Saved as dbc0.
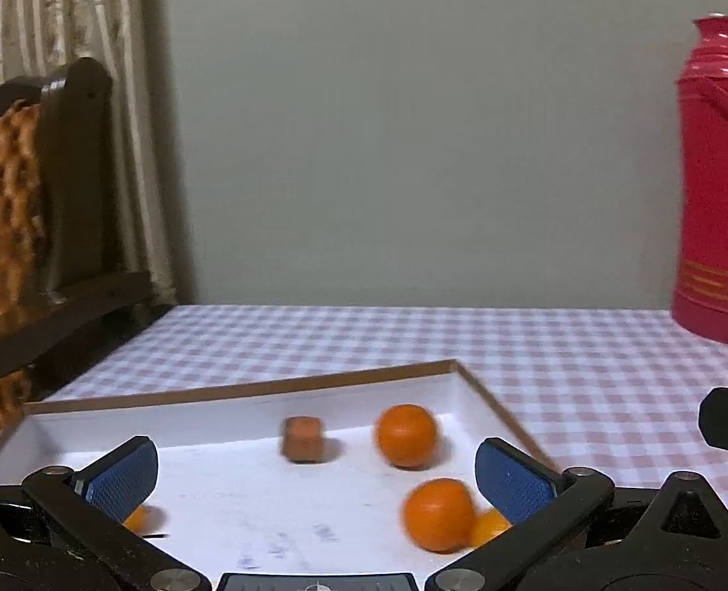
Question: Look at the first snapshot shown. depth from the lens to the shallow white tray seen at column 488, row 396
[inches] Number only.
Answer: 12

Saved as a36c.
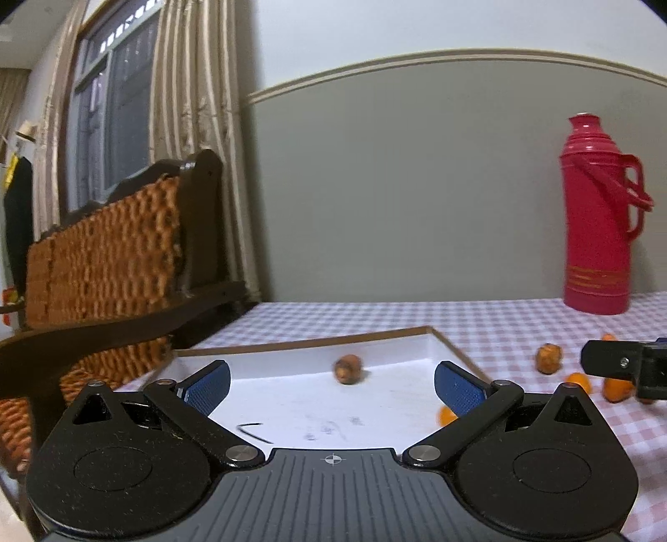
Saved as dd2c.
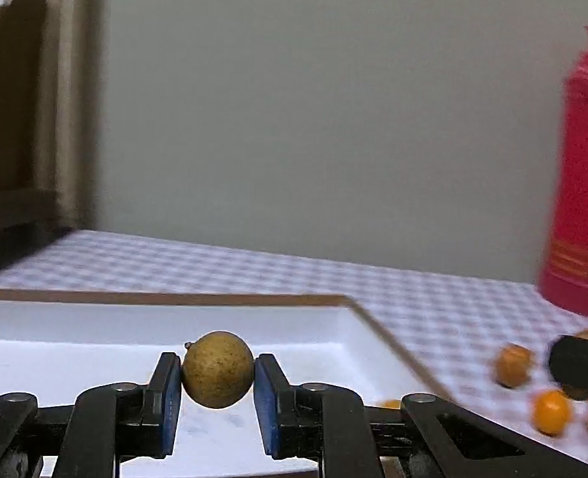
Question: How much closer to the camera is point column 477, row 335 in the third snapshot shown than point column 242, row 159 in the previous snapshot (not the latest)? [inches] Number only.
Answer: 10

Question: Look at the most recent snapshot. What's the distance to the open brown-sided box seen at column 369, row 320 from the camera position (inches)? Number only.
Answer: 15

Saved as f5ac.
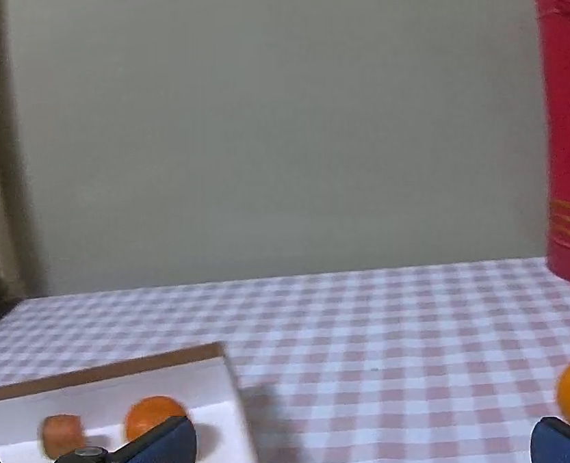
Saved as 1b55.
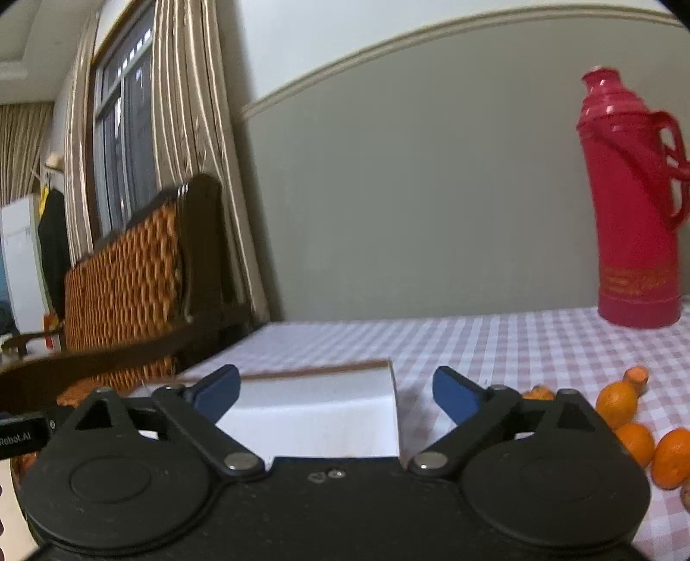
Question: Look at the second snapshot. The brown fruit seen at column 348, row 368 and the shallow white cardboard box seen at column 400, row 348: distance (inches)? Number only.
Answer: 3

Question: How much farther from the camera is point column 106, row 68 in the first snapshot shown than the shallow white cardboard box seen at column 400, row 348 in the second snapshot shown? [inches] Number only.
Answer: 9

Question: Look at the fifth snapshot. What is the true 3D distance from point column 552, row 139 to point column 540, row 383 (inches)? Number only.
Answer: 16

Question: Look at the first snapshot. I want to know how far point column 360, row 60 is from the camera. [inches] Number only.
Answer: 23

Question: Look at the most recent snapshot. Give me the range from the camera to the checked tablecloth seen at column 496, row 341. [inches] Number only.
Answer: 16

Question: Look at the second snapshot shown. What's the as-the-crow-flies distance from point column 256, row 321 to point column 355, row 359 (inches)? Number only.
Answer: 13

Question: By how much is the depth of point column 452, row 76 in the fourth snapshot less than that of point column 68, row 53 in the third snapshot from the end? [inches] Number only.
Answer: 5

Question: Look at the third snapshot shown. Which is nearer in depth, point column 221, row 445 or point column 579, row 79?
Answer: point column 221, row 445

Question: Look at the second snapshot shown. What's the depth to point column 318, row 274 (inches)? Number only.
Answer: 29

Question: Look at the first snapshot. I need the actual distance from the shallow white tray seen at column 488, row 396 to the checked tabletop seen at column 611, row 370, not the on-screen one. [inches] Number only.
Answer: 7

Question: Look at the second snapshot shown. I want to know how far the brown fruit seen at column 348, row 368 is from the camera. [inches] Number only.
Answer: 13

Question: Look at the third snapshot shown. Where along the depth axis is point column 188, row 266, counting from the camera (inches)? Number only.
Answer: 23

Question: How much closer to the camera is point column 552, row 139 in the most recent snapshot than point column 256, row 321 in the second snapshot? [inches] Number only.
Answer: 8

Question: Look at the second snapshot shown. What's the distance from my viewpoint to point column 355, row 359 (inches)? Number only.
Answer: 13

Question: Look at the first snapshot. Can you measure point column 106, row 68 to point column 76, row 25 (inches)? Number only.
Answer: 5

